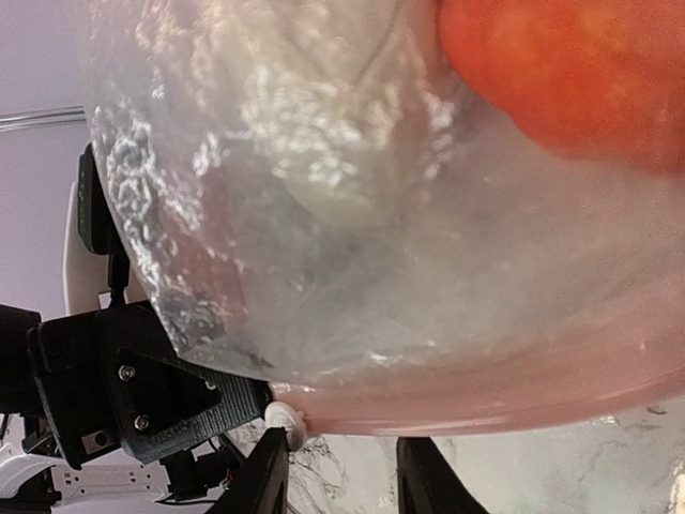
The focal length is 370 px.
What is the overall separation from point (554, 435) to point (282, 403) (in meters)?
0.091

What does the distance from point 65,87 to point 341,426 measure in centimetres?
88.4

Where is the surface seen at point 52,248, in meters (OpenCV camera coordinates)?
(-0.621, -0.012, 0.650)

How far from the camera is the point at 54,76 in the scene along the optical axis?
1.805 ft

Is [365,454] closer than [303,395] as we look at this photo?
No

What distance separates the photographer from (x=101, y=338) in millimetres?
125

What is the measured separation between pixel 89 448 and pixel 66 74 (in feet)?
2.561

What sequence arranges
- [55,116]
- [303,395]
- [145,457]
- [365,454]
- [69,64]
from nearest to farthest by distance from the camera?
[303,395] < [145,457] < [365,454] < [69,64] < [55,116]

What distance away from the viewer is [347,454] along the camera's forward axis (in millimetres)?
222

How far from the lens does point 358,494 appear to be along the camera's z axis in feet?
0.712

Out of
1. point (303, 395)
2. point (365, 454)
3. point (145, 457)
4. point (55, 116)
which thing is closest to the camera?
point (303, 395)

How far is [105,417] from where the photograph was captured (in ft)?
0.410

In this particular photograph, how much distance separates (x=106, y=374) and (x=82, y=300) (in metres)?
0.041

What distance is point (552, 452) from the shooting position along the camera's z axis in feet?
0.324

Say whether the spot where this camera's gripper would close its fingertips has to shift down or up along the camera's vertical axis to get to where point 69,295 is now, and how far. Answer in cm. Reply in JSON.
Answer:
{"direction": "up", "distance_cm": 3.2}

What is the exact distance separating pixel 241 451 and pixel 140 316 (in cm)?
50.7

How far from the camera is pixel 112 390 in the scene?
0.405 ft

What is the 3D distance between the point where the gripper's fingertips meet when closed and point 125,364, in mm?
89

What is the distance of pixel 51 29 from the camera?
1.402 feet

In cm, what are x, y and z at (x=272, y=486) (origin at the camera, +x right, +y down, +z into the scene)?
(-1.4, 5.3, 7.3)

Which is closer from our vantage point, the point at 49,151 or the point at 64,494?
the point at 64,494

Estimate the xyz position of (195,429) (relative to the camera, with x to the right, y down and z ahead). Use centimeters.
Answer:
(-4.9, 6.2, 11.4)

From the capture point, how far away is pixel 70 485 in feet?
1.069

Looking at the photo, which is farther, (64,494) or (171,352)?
(64,494)

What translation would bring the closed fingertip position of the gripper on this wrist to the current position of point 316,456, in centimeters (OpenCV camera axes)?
(-1.7, 11.1, 17.2)

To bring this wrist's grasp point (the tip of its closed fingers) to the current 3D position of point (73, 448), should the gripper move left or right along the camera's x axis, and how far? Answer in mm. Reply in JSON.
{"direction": "left", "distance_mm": 113}

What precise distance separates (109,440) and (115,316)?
60mm
